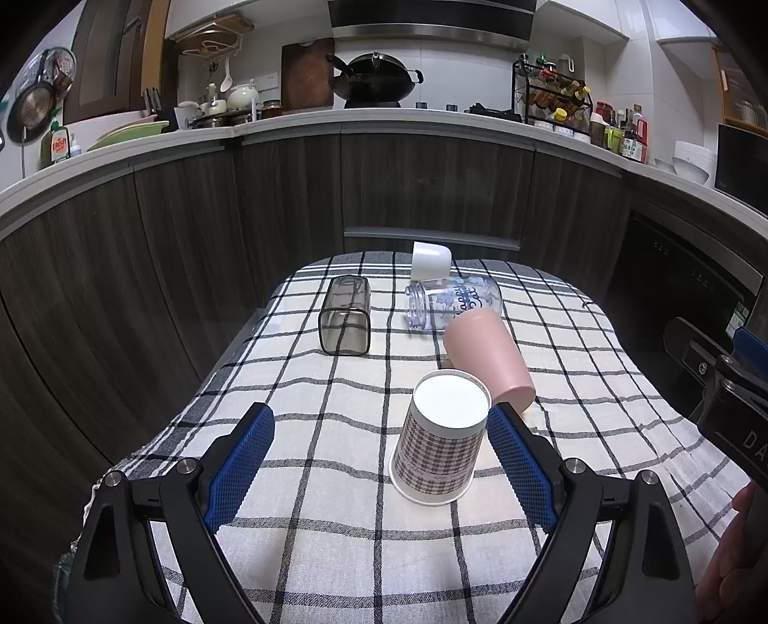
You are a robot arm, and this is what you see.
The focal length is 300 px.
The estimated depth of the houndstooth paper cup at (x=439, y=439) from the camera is 0.17 m.
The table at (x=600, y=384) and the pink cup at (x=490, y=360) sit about 0.19 m from each other.
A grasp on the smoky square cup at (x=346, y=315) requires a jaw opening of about 0.06 m.
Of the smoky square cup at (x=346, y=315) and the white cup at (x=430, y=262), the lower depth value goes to the smoky square cup.
